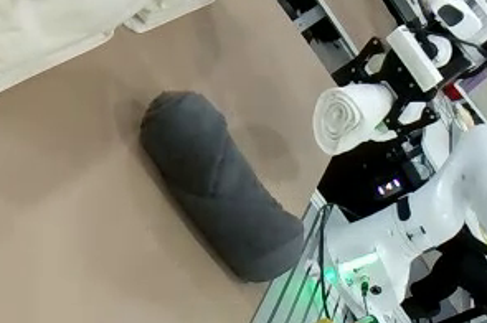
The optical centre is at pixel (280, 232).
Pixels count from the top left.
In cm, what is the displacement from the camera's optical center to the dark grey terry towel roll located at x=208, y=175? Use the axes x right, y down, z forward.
(-6.6, -5.4, 55.1)
